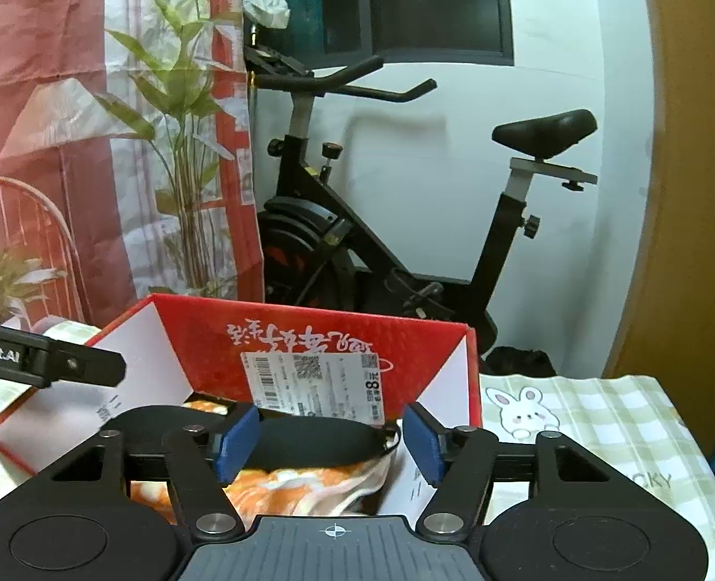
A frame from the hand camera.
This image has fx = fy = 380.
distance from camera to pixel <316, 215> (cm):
103.9
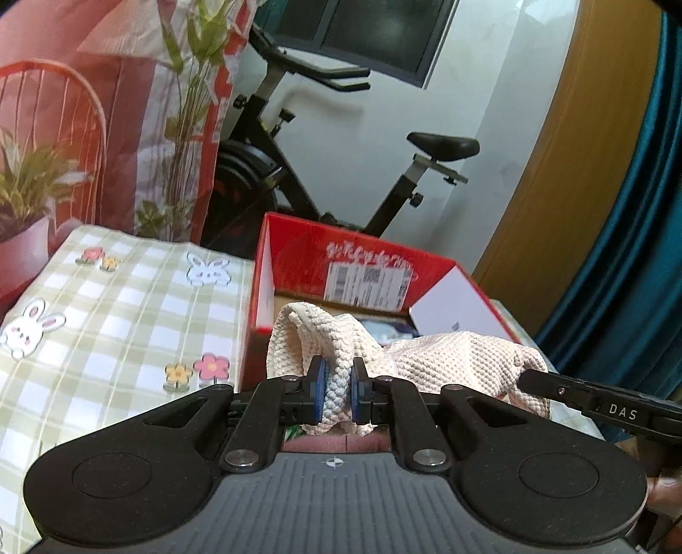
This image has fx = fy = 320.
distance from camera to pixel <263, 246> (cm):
33.5
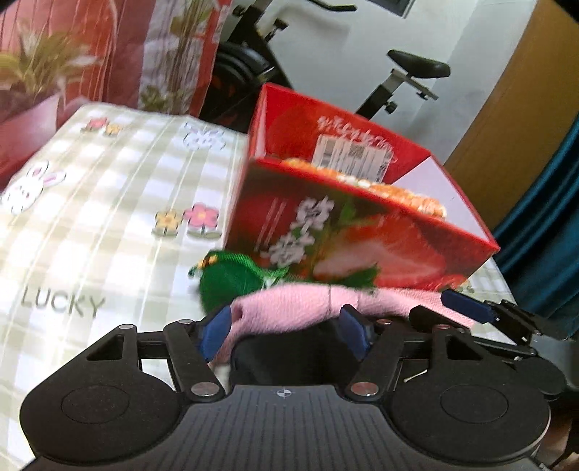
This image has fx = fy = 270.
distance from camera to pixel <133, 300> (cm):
21.1
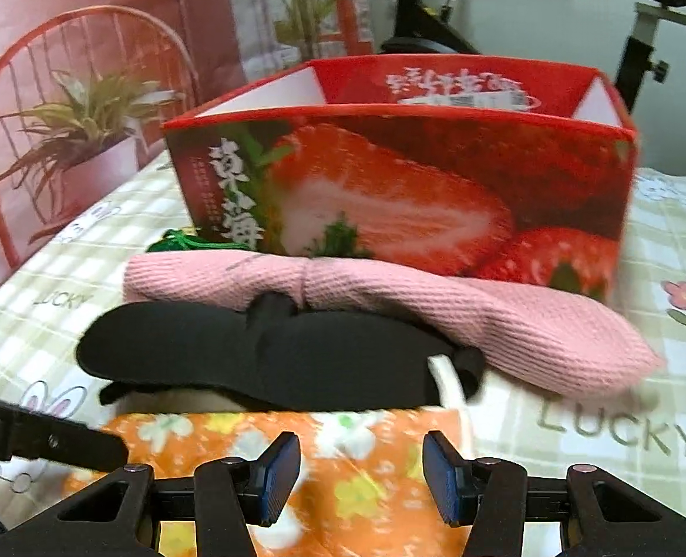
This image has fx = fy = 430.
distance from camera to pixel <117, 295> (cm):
36.2
